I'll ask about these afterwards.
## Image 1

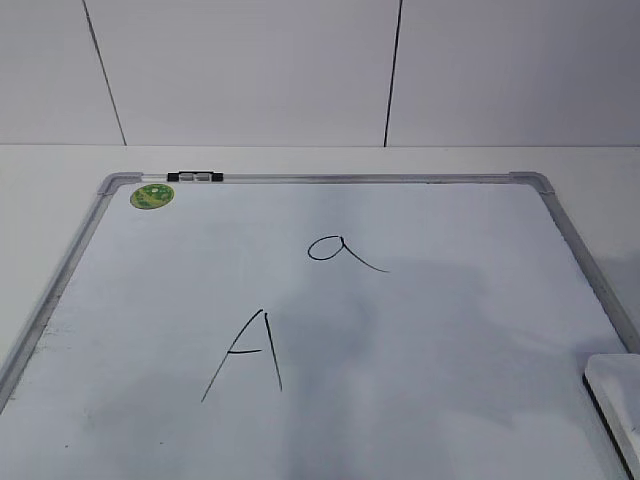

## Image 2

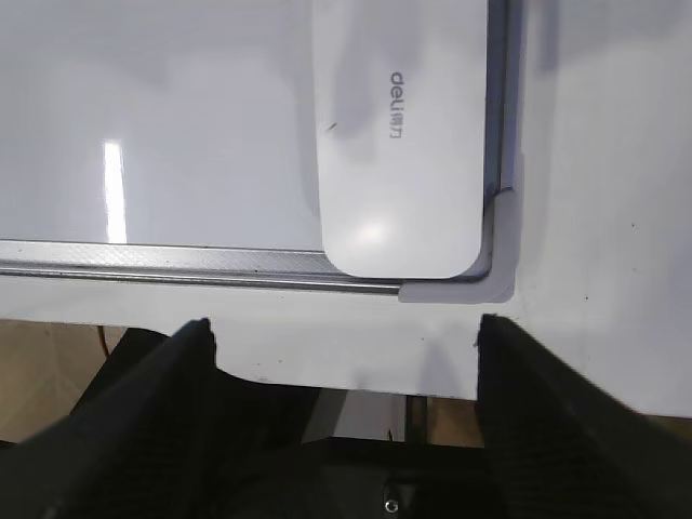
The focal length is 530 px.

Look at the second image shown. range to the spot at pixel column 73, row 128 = 261 mm
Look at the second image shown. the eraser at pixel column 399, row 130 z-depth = 194 mm
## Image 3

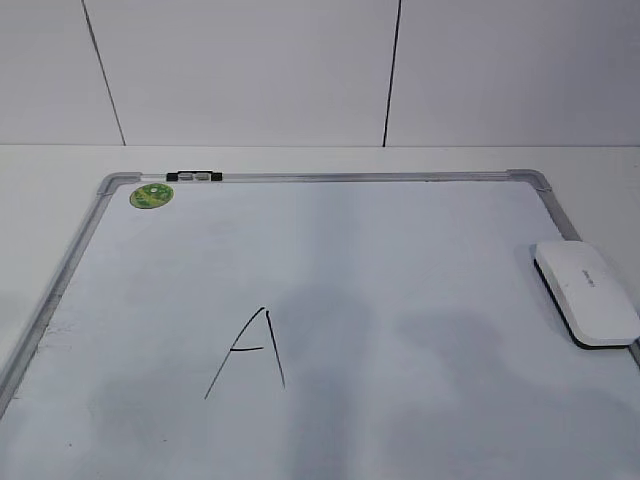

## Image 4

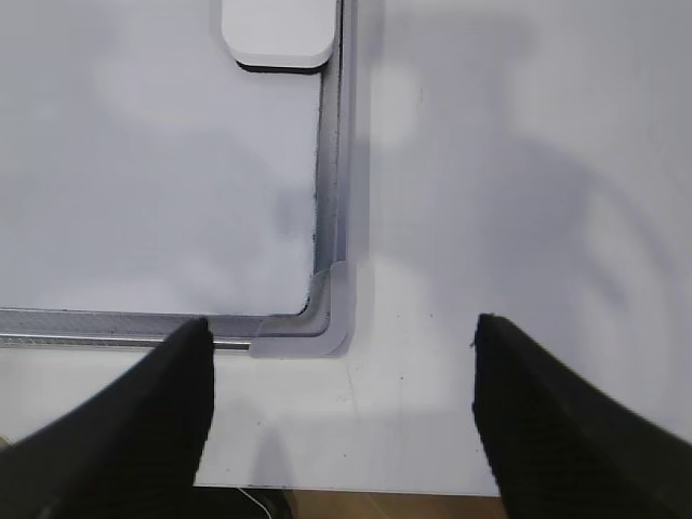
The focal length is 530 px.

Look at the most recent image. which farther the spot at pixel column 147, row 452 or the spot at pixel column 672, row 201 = the spot at pixel column 672, row 201
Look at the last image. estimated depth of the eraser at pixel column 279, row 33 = 297 mm
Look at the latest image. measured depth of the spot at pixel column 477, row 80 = 329 mm
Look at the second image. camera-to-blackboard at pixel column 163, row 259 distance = 264 mm
